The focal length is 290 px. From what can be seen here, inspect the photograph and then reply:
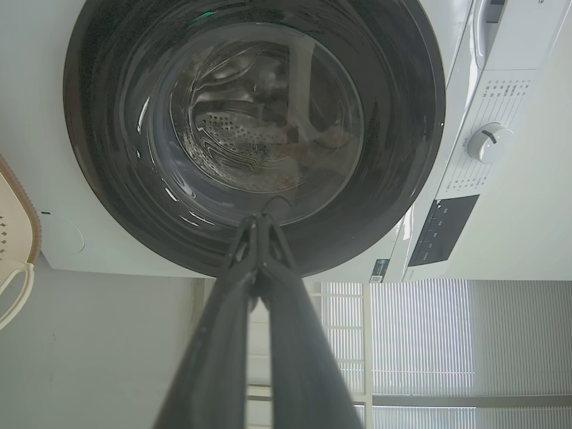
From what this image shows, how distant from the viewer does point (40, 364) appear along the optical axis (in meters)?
0.61

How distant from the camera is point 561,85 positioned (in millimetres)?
408

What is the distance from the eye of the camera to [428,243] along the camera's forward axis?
560 millimetres

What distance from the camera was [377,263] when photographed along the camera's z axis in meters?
0.58

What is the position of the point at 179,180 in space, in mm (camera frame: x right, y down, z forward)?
(-174, -54, 464)

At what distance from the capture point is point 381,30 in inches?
12.67

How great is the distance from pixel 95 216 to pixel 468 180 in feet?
2.14

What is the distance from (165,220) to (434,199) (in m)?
0.45

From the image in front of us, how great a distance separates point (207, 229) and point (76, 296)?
1.720 ft

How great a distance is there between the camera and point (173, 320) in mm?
1386

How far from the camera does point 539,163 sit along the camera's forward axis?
19.20 inches

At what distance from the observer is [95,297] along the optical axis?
0.81 meters

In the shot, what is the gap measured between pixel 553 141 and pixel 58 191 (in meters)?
0.82

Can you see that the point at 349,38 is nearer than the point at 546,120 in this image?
Yes

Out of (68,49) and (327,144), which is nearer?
(68,49)

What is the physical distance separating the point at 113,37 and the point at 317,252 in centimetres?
41.5

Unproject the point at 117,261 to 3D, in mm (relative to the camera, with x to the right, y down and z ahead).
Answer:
(-352, 100, 584)

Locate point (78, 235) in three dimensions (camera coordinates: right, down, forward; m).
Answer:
(-0.407, 0.041, 0.541)

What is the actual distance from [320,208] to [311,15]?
0.27 m

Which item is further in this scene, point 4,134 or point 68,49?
point 4,134

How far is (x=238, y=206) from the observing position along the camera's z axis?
52.0cm
